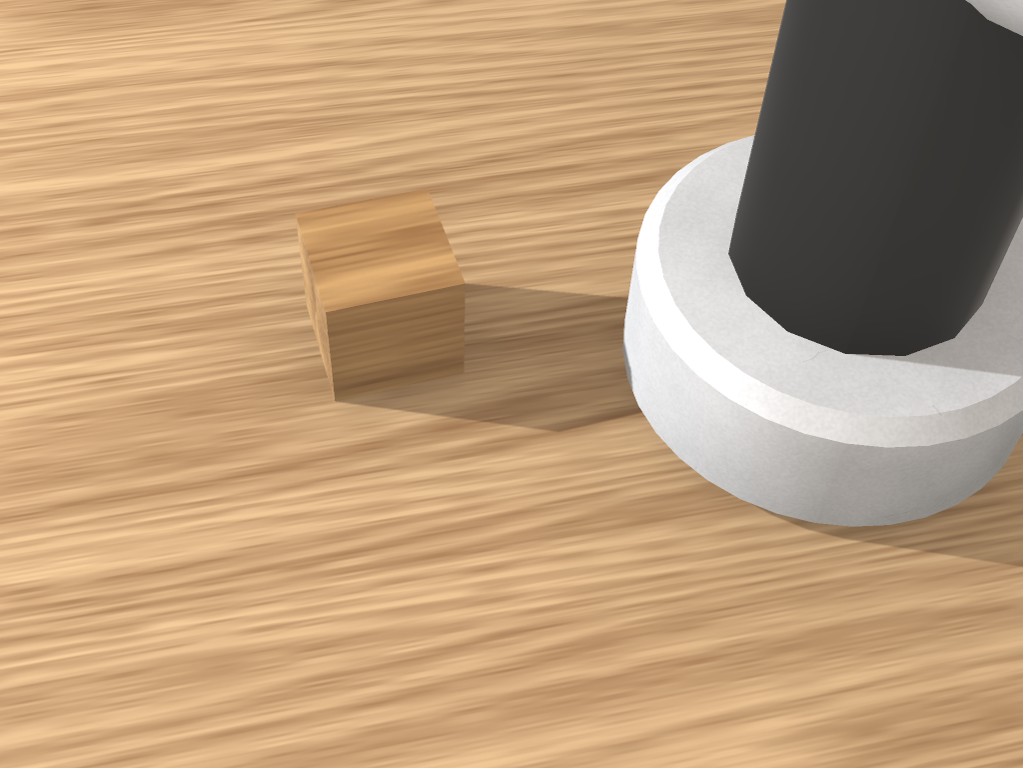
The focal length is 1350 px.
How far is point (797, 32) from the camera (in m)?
0.22
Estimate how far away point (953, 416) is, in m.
0.25
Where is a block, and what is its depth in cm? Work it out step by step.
Position in the image: (383, 293)
Edges: (365, 200), (405, 385)
Size in the image = √((405 − 365)² + (385 − 200)²) = 189 px
Actual size ≈ 4.0 cm
Depth = focal length × actual size / size in the image = 1350 × 4.0 / 189 = 28.6 cm
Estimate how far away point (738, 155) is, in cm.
29.1
